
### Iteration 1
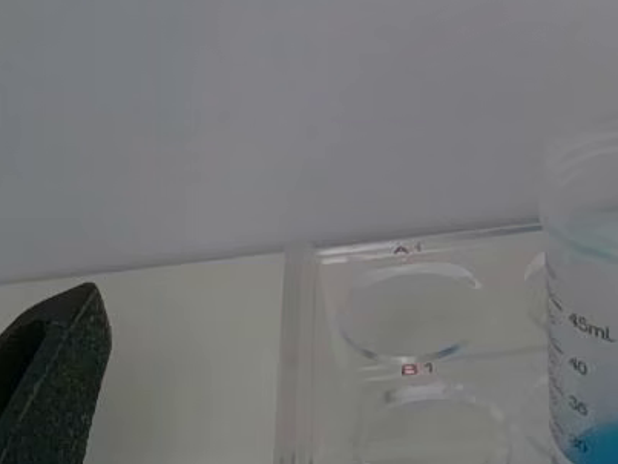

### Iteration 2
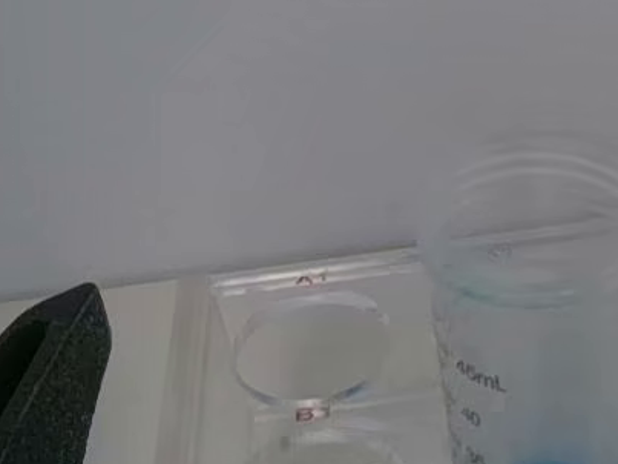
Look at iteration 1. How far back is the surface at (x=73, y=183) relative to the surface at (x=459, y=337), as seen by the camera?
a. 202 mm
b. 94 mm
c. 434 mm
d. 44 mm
d
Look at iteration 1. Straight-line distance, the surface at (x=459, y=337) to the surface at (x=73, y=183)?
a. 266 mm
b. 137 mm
b
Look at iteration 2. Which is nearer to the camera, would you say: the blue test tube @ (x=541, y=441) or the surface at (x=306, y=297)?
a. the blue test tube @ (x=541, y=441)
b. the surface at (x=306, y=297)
a
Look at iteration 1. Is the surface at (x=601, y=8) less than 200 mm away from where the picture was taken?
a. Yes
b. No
b
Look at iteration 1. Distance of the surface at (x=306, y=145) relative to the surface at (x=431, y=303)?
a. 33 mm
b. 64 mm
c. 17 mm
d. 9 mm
b
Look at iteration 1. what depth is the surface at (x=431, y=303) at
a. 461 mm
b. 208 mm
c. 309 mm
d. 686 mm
c
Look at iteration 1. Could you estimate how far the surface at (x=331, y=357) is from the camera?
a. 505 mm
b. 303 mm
b
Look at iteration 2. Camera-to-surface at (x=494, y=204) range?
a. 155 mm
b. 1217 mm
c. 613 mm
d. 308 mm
d
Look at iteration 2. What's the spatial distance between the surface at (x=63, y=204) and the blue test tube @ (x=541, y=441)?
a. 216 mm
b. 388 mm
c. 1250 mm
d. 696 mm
a
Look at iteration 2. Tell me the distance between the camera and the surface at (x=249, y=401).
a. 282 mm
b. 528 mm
a
